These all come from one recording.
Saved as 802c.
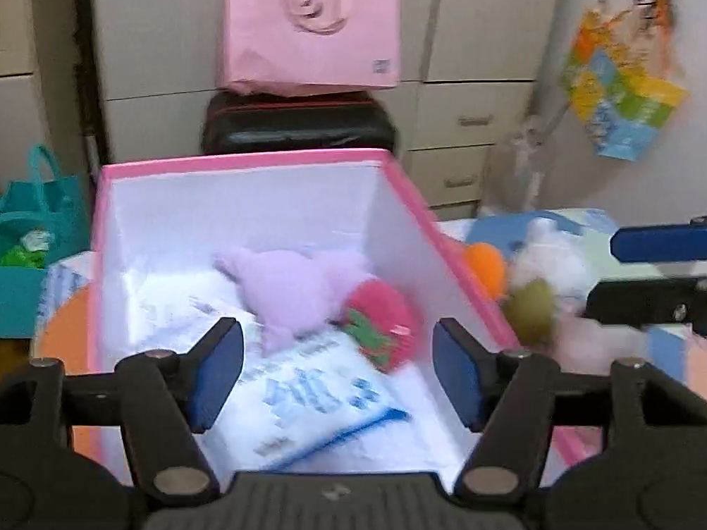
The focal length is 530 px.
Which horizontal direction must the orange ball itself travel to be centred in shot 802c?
Left
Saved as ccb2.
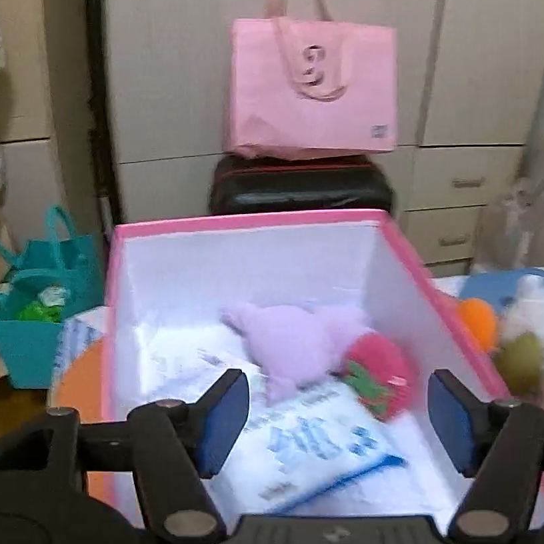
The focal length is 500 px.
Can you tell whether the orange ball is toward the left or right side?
Right
